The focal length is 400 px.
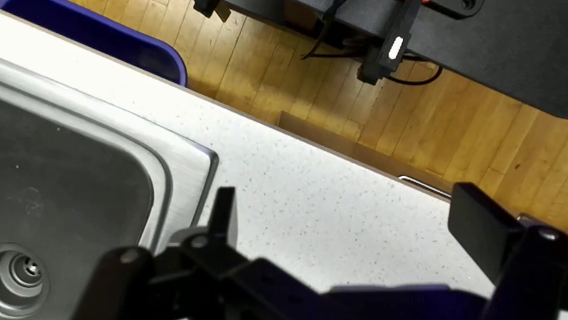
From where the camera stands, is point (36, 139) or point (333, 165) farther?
point (36, 139)

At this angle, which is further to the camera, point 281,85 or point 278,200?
point 281,85

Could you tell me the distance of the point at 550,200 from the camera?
126.8 centimetres

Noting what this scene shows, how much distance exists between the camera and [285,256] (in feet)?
1.342

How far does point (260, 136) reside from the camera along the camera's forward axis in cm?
38.7

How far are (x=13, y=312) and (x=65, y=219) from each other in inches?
6.93

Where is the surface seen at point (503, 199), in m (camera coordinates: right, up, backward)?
(0.683, -0.123, -1.268)

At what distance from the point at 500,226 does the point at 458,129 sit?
1.197m

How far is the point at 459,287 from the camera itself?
41.4 centimetres

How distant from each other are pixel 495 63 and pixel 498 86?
2.2cm

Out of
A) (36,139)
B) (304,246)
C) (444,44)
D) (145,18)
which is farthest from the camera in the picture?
(145,18)

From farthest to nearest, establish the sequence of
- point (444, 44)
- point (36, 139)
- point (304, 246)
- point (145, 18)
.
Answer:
point (145, 18), point (36, 139), point (304, 246), point (444, 44)

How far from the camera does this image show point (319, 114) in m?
1.224

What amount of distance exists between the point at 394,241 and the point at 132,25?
108.7 centimetres

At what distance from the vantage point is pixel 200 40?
119.1 cm

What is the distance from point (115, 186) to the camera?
1.731ft

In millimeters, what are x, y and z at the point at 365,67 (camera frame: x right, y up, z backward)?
(84, 96, -417)

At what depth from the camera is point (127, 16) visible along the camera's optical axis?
118.2cm

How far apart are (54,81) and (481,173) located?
3.984ft

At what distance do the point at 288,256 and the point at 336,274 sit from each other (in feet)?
0.176

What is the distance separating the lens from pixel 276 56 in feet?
3.923

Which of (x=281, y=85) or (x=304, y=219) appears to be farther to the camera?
(x=281, y=85)

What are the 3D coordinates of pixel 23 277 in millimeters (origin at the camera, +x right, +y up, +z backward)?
(-397, -179, -592)
